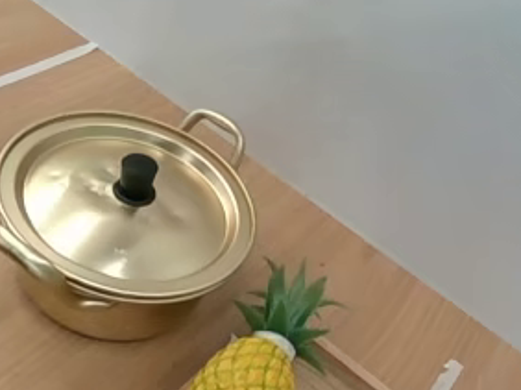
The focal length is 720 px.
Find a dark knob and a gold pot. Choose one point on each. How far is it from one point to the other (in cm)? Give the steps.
Dark knob: pixel (137, 182), depth ~ 44.8 cm
Gold pot: pixel (128, 219), depth ~ 44.8 cm
Offset across the image ~ 2.4 cm
Depth offset = 44.8 - 44.8 = 0.0 cm
Straight-line distance = sqrt(offset across the image**2 + depth offset**2) = sqrt(2.4**2 + 0.0**2) = 2.4 cm
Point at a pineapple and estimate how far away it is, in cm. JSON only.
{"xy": [242, 389], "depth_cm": 39.7}
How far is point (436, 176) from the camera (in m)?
0.559
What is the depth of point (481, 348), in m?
0.576
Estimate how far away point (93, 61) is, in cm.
68.6
